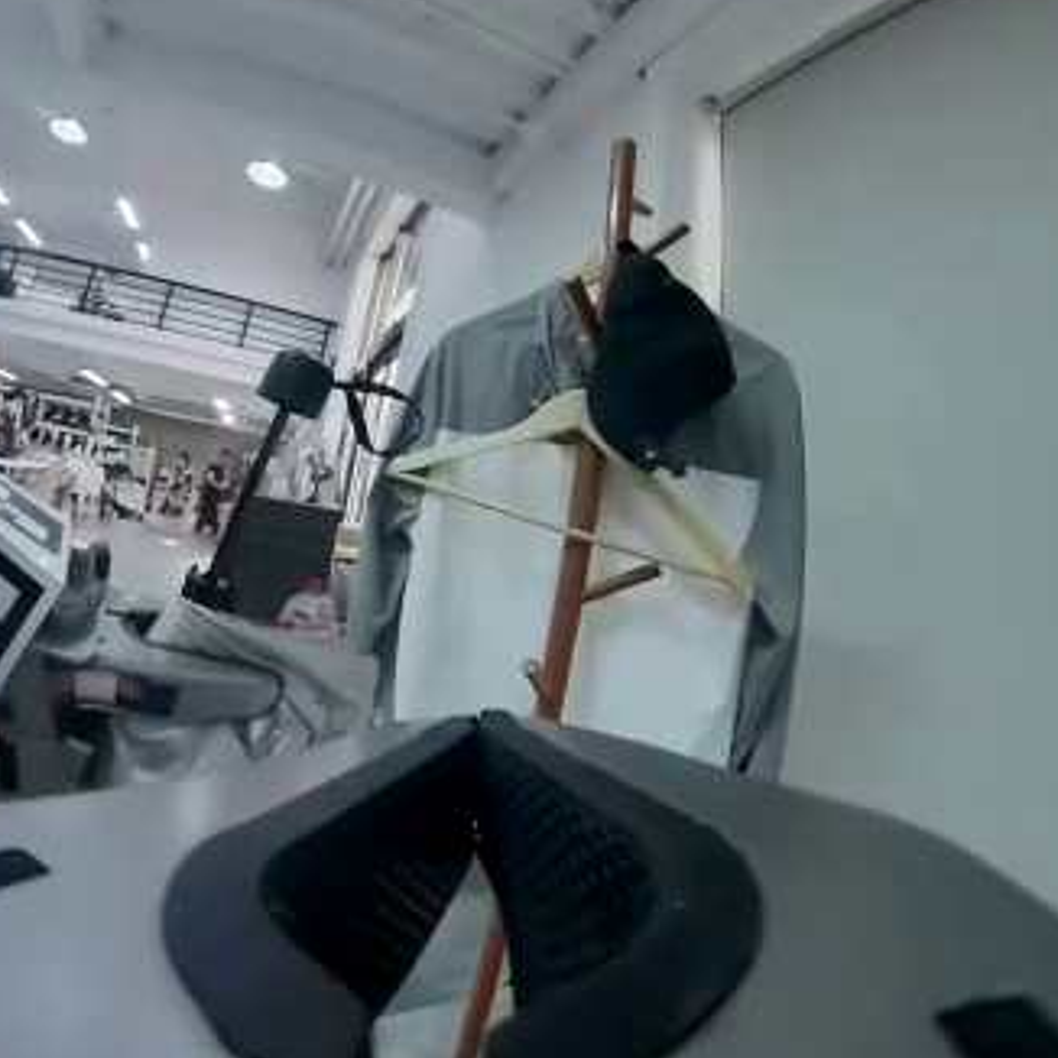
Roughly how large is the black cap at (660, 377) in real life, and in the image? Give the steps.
Physical size ≈ 13.6 cm
Endpoints: (602, 319), (700, 418)
Size in the image = √((700 - 602)² + (418 - 319)²) = 139 px
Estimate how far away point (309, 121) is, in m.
1.806
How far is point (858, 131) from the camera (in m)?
0.847
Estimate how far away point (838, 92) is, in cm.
88.8
